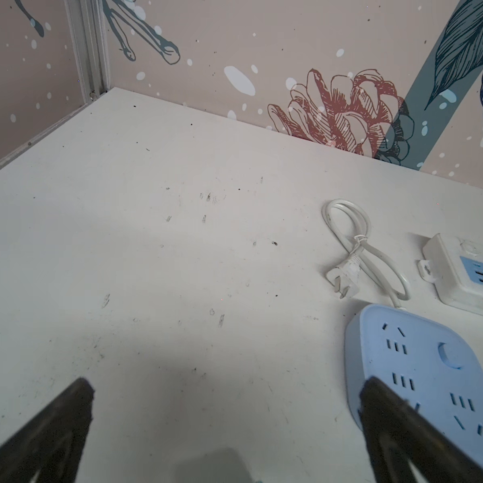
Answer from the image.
<question>If the hand sits mid-frame, which side of it, left or right, has more room to spare because of the blue round-cornered socket?</question>
<answer>Left.</answer>
<question>If the image centre were the origin and the x-axis pointed right, would the blue round-cornered socket's x value be negative or positive?</question>
<answer>Positive.</answer>
<question>Which way should the plug slide to get closer to the centre of the photo, right or left?</question>
<answer>Left.</answer>
<question>Does hugging the left side of the frame give less or more clearance from the plug than hugging the right side?</question>
<answer>More.</answer>
